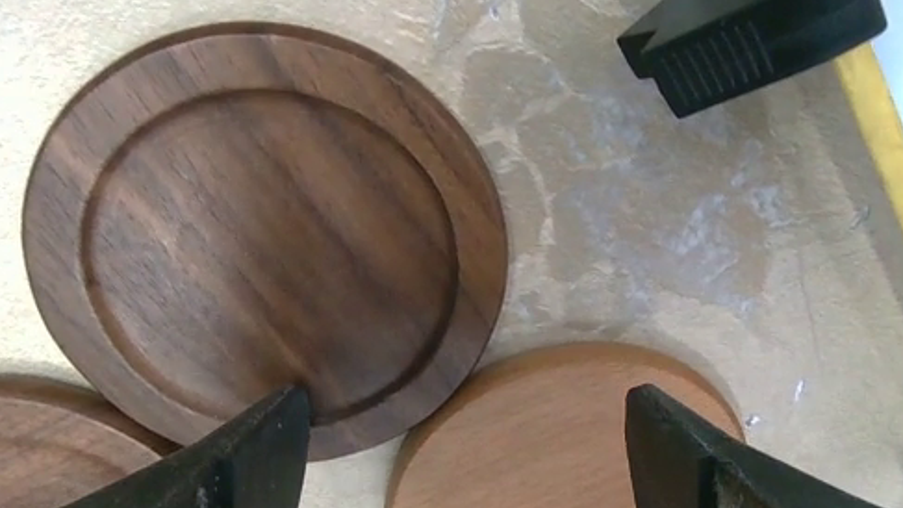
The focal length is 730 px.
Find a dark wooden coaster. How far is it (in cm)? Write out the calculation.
Pixel: (260, 214)
Endpoints: (24, 208), (504, 268)
Size in pixels = √((504 − 24)² + (268 − 208)²) = 484 px
True size ≈ 8.9 cm
Distance from the camera = focal length × true size / size in pixels = 730 × 8.9 / 484 = 13.4 cm
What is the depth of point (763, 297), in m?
0.163
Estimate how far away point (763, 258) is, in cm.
15.8
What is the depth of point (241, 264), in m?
0.138
